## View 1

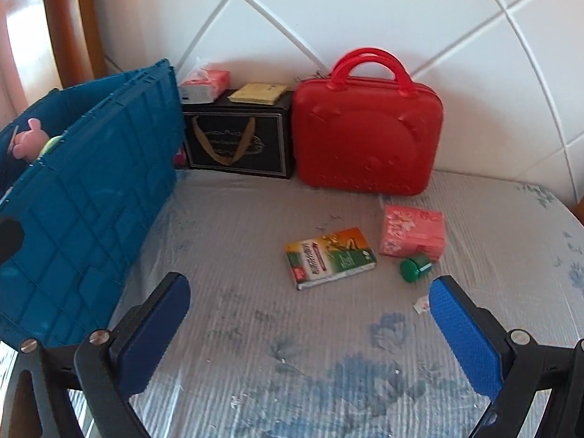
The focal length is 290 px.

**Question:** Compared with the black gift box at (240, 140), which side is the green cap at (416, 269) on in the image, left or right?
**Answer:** Right

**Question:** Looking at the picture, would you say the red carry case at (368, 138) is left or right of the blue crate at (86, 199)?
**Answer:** Right

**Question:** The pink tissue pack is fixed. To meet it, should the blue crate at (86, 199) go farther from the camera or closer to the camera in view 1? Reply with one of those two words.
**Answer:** Farther

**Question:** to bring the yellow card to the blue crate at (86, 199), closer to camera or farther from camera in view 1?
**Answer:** Closer

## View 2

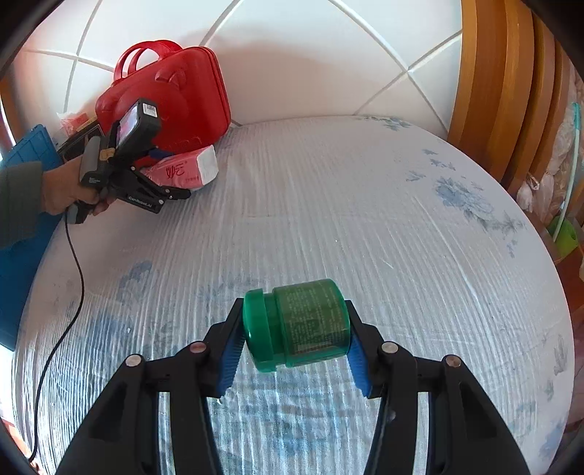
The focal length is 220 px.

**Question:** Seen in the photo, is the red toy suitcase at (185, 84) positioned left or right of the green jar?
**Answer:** Left

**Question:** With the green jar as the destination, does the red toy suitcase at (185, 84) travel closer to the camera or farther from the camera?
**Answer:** Closer

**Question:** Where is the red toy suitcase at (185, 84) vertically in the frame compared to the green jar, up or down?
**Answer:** Up

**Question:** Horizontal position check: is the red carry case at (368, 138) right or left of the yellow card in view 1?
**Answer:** Right

